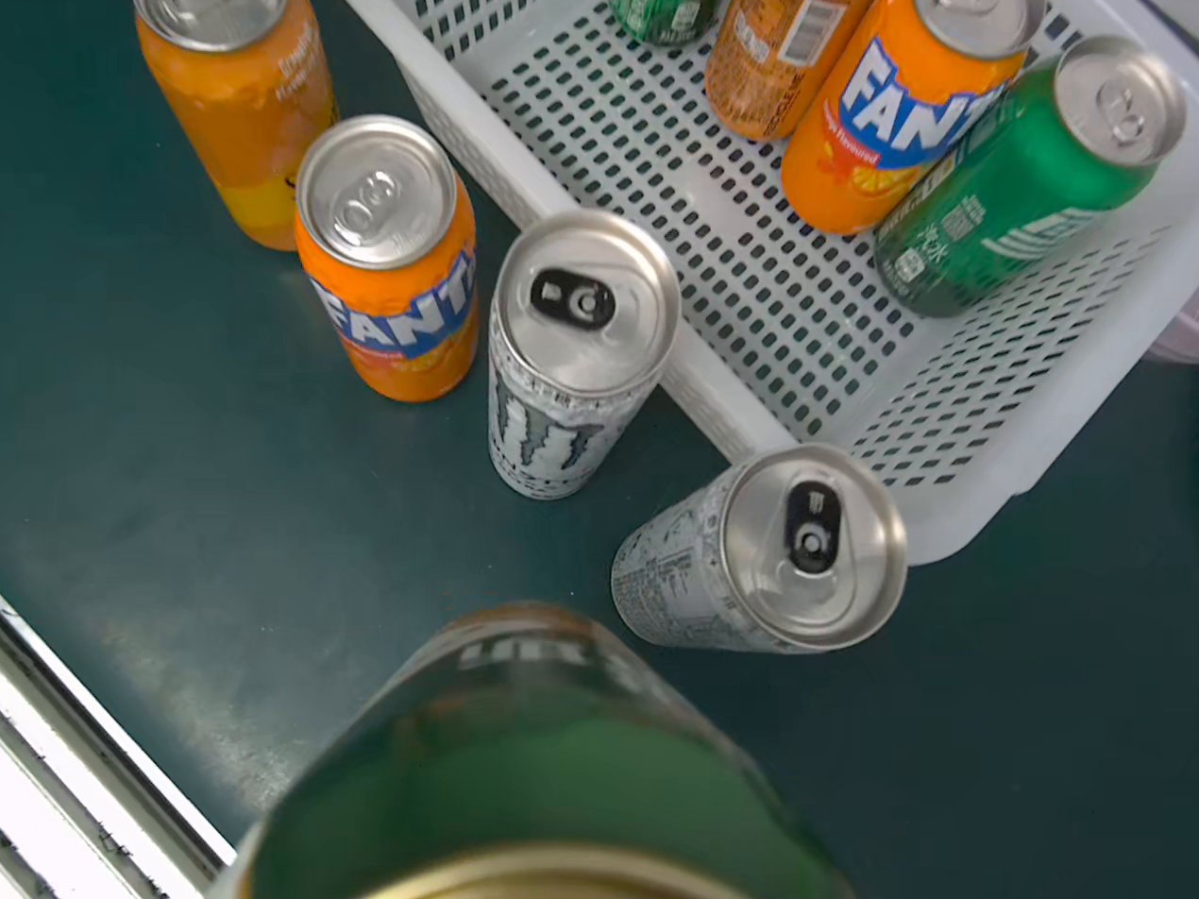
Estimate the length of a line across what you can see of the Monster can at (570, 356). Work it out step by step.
Actual size: about 5.2 cm
Edge pixels: (488, 332), (659, 382)
Apparent size = sqrt((659 - 488)^2 + (382 - 332)^2) = 178 px
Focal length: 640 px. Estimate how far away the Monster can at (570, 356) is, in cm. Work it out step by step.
Distance = focal length * actual size / apparent size = 640 * 5.2 / 178 = 18.7 cm
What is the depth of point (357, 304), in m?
0.227
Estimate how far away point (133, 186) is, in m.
0.340
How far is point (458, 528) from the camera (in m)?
0.321
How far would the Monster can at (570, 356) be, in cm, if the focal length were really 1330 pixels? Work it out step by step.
Distance = focal length * actual size / apparent size = 1330 * 5.2 / 178 = 38.9 cm
